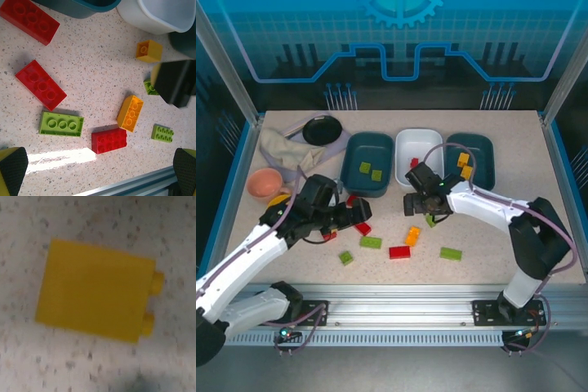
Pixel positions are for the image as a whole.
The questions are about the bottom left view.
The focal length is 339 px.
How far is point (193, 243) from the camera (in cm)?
14.8
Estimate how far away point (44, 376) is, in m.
0.16
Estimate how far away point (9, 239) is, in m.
0.15
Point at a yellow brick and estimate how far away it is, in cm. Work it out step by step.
Position in the image: (95, 291)
Edge pixels: (43, 279), (147, 301)
Size in the image = sqrt((147 - 43)^2 + (301 - 279)^2) = 106 px
Actual size: about 3.8 cm
Distance = focal length * actual size / size in the image = 339 * 3.8 / 106 = 12.2 cm
